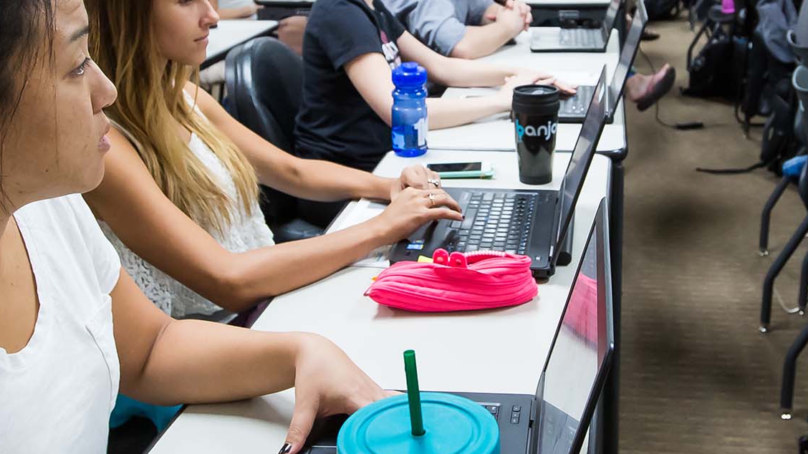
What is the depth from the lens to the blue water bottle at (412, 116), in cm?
235.5
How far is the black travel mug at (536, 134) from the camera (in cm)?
201.8
